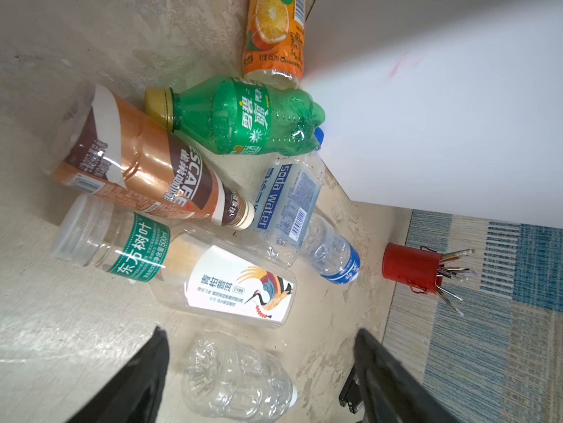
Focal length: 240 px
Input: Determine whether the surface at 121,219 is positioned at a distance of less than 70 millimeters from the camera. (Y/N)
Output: N.
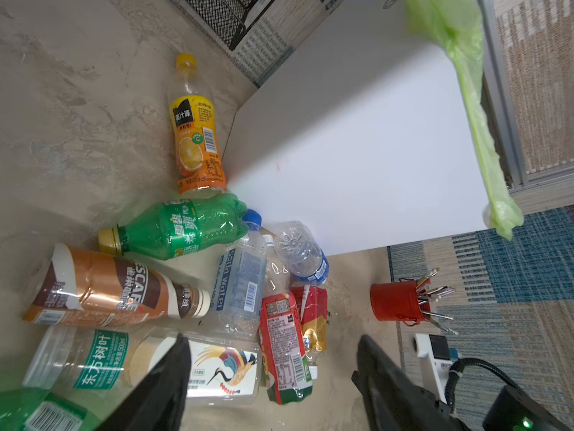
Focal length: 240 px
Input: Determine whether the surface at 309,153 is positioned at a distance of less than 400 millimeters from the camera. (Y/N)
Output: Y.
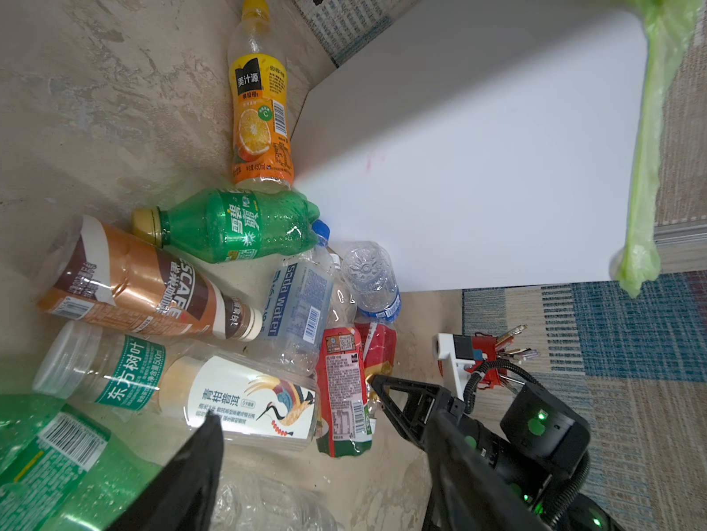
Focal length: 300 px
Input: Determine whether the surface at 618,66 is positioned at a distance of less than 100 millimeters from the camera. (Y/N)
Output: N.
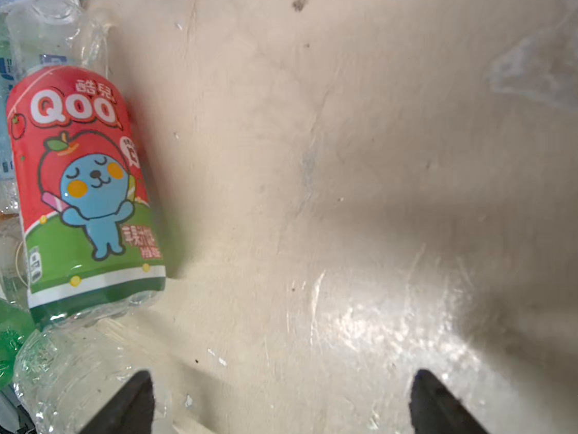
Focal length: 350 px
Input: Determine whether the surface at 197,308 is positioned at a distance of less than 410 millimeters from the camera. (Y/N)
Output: Y.
